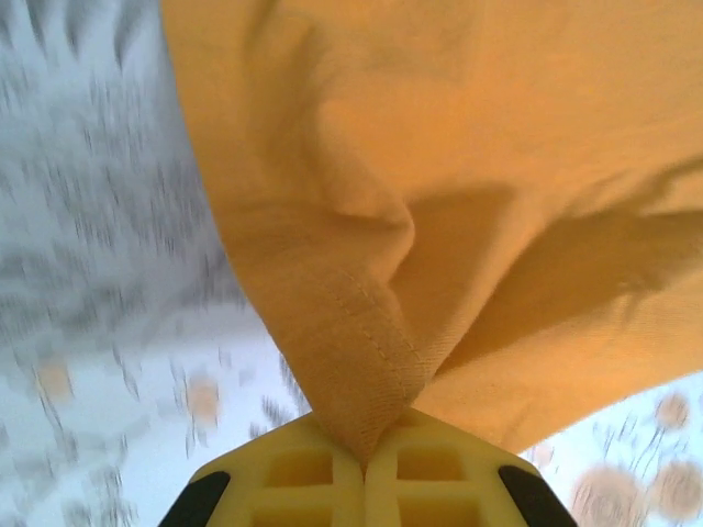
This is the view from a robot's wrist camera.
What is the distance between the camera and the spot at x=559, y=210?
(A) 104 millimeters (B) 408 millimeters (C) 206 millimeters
(C) 206 millimeters
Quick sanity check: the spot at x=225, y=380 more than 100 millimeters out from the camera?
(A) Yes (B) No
(A) Yes
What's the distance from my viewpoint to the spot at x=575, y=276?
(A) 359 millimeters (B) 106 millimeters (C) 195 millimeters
(C) 195 millimeters
